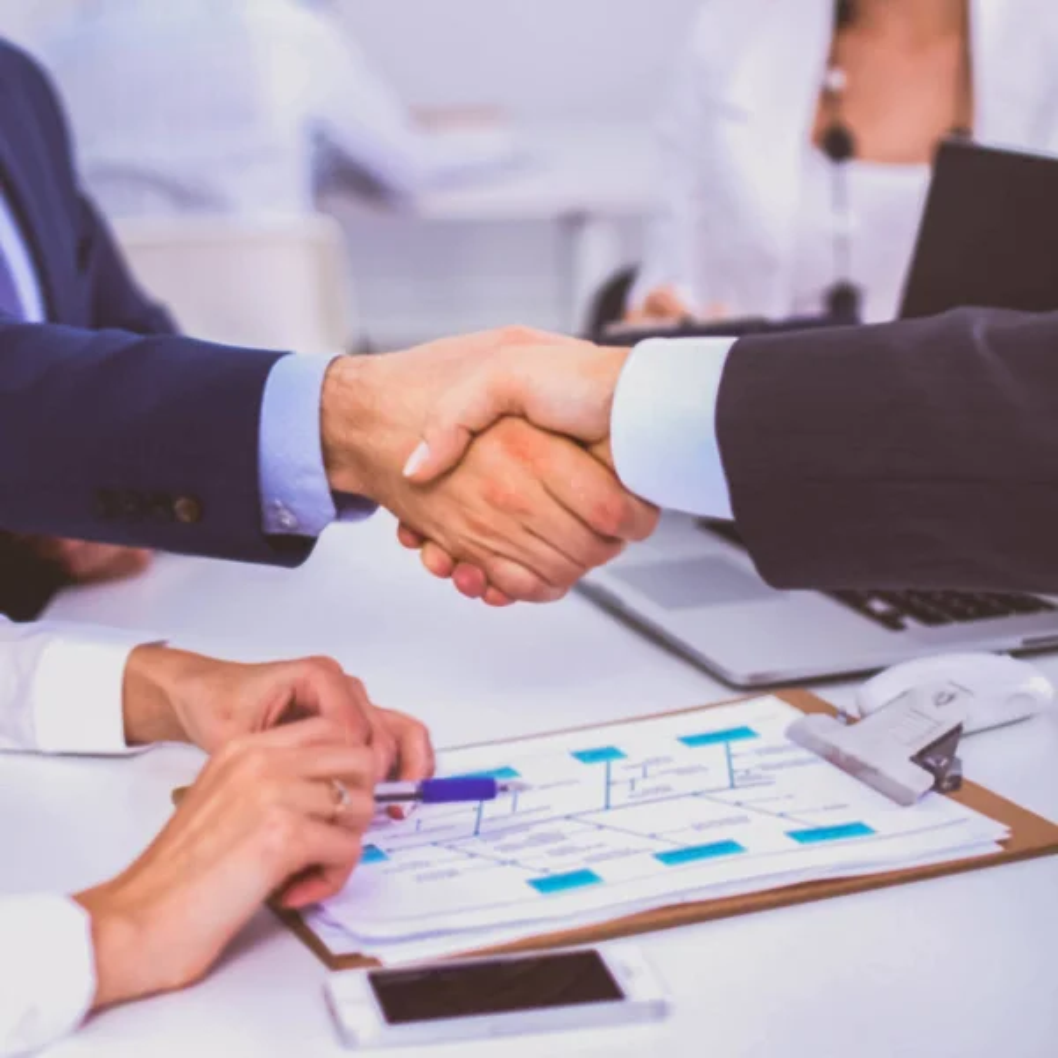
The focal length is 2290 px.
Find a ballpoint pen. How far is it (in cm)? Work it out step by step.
Position in the image: (431, 790)
Opposite edges: (173, 797), (526, 787)
Apparent size = sqrt((526 - 173)**2 + (797 - 787)**2) = 353 px
Real size ~ 14.6 cm
Distance from the camera = focal length * real size / apparent size = 2290 * 14.6 / 353 = 94.7 cm
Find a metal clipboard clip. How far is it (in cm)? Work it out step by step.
Position in the image: (896, 743)
Opposite edges: (792, 741), (961, 736)
Apparent size = sqrt((961 - 792)**2 + (741 - 736)**2) = 169 px
Real size ~ 7.2 cm
Distance from the camera = focal length * real size / apparent size = 2290 * 7.2 / 169 = 97.6 cm
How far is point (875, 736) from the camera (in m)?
0.98
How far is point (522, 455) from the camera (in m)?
1.21
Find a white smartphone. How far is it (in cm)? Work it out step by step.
Position in the image: (496, 998)
Opposite edges: (334, 1009), (658, 984)
Apparent size = sqrt((658 - 334)**2 + (1009 - 984)**2) = 325 px
Real size ~ 11.5 cm
Distance from the camera = focal length * real size / apparent size = 2290 * 11.5 / 325 = 81.0 cm
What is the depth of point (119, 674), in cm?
105.3
